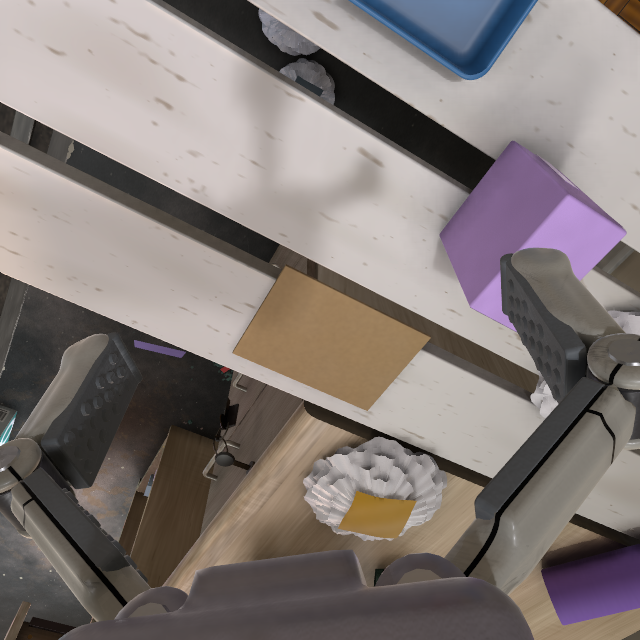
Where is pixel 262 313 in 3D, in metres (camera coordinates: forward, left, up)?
(0.434, 0.047, 0.005)

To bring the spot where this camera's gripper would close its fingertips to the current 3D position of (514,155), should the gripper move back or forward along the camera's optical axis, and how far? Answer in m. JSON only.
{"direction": "forward", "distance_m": 0.214}

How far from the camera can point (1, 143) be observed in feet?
1.184

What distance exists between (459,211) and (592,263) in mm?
109

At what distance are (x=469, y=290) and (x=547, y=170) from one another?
0.084 meters

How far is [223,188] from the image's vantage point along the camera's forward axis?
14.82 inches

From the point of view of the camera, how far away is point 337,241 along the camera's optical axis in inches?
15.77

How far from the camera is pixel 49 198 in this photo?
0.380 metres

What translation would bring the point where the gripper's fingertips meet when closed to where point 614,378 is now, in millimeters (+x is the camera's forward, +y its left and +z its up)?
(-47, -49, -10)

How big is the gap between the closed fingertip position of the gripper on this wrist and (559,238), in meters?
0.213

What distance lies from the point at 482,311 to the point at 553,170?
0.100 m

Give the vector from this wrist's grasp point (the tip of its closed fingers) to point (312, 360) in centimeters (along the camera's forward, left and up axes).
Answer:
(33.3, 0.4, -3.6)

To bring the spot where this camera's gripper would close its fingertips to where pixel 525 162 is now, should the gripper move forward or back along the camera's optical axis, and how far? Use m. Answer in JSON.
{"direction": "forward", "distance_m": 0.198}

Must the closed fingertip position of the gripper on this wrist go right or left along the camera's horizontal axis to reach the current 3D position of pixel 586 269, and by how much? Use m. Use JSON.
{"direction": "right", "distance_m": 0.155}

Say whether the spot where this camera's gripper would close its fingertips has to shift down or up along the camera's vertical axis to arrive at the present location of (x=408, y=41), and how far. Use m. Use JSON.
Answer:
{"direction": "up", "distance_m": 0.154}

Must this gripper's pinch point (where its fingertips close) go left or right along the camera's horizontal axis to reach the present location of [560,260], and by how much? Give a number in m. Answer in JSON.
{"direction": "right", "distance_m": 0.053}

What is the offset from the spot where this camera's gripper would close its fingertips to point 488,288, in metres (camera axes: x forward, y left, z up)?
(0.178, -0.101, 0.018)

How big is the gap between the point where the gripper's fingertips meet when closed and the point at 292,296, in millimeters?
297

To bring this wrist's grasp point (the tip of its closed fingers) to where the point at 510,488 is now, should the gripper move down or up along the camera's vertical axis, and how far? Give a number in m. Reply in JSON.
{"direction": "down", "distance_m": 0.023}

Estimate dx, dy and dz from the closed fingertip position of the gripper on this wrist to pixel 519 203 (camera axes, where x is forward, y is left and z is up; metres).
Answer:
(0.184, -0.122, 0.069)
